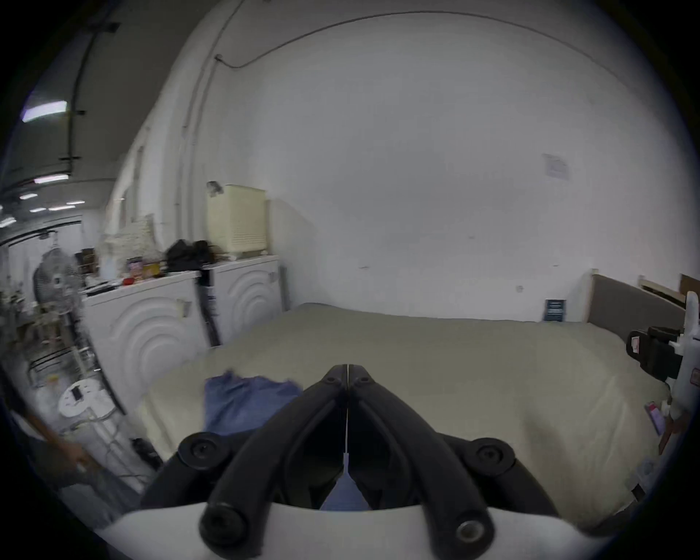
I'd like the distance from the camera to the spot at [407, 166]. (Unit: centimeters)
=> 110.4 cm
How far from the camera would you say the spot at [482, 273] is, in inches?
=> 41.2 in
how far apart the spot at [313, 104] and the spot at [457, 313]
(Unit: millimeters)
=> 1876 mm
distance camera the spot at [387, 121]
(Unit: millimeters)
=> 1072 mm
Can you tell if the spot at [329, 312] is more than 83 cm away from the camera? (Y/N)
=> Y
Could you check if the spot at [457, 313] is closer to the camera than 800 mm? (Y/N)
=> N
